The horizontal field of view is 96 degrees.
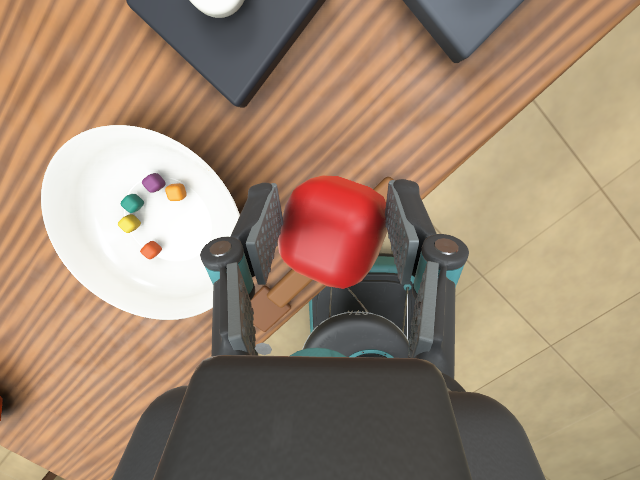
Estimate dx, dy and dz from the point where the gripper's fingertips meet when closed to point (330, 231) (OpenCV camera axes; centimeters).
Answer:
(-0.1, 0.7, 0.1)

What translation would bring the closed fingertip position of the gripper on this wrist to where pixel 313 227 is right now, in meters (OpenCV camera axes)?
(-0.009, 0.005, 0.004)

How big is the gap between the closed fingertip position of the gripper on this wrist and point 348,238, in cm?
1.2

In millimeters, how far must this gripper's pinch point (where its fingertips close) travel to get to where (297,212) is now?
18

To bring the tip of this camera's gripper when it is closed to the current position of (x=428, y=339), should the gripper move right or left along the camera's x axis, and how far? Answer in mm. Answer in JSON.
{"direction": "right", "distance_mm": 22}

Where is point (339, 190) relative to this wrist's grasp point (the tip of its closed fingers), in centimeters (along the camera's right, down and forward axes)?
(0.4, -1.4, 0.6)

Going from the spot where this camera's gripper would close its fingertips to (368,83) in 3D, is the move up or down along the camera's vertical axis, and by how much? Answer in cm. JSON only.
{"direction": "up", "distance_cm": 15.0}

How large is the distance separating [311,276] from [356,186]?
2.10 inches

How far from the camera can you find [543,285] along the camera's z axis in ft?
3.892

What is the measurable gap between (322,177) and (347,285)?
6.0cm

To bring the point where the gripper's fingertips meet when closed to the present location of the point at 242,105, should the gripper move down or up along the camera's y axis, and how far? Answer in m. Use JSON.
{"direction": "up", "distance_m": 0.126}

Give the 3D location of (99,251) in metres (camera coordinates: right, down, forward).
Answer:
(-0.273, 0.014, 0.358)

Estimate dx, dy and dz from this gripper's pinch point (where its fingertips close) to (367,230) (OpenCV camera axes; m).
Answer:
(0.016, 0.006, 0.000)

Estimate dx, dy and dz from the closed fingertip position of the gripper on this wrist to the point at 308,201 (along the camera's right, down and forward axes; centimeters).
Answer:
(-1.1, -0.8, 0.3)

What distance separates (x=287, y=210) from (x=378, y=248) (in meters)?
0.051

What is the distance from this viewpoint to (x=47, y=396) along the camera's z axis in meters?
0.497

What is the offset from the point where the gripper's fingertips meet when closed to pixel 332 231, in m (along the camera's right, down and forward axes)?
(0.000, 0.007, 0.001)

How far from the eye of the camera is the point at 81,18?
290mm

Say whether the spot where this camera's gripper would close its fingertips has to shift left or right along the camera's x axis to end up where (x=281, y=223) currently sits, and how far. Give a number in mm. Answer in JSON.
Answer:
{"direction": "left", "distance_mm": 26}

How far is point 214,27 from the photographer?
26.1 cm
